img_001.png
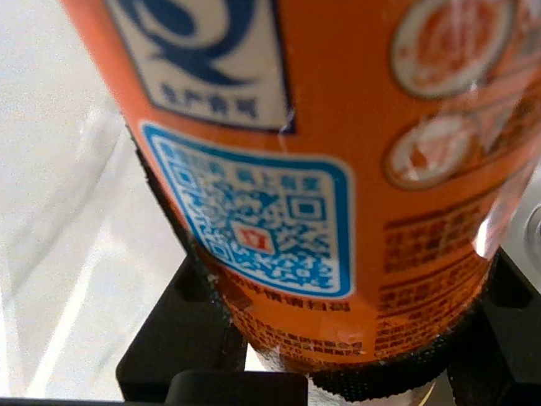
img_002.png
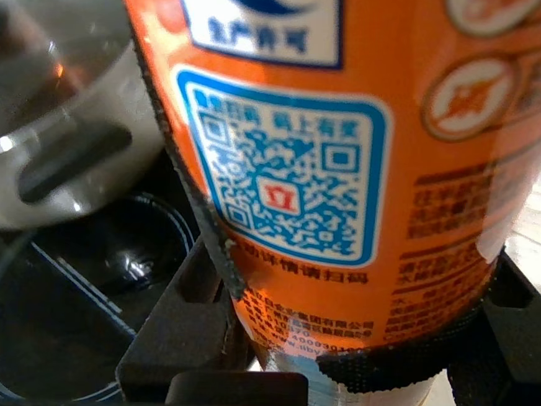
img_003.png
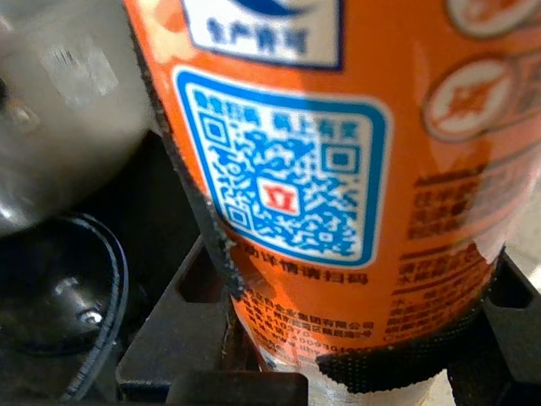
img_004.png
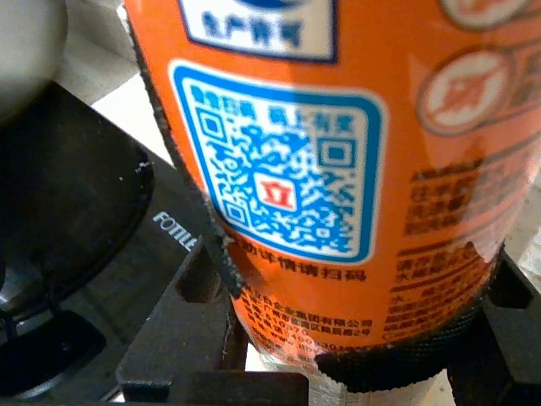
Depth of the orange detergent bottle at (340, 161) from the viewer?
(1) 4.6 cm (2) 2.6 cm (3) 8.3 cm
(1)
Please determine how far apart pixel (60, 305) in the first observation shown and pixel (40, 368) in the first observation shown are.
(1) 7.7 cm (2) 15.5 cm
(1)
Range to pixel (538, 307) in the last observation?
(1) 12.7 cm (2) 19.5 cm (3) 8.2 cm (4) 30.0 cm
(3)
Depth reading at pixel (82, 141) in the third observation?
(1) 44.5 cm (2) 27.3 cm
(2)
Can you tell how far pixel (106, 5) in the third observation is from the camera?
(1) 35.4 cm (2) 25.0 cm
(2)
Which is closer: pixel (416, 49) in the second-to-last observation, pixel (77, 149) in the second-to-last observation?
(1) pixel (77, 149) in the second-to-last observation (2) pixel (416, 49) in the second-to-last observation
(2)
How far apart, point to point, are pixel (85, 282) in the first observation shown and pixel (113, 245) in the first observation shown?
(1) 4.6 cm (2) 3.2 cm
(1)
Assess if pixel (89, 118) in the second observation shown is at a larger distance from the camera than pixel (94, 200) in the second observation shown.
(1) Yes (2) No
(2)
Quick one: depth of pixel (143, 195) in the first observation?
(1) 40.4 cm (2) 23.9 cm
(1)
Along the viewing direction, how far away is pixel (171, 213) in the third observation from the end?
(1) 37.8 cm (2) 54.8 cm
(1)
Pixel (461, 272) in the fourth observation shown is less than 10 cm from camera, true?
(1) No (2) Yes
(2)
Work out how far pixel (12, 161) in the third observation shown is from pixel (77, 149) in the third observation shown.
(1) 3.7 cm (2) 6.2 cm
(1)
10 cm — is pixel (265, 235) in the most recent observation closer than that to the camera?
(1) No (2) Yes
(2)
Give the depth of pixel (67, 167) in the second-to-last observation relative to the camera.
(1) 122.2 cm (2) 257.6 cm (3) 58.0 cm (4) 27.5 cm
(4)
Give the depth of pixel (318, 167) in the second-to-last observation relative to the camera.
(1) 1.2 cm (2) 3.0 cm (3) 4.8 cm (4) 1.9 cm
(3)
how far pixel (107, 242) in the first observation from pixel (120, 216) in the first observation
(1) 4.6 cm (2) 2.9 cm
(2)
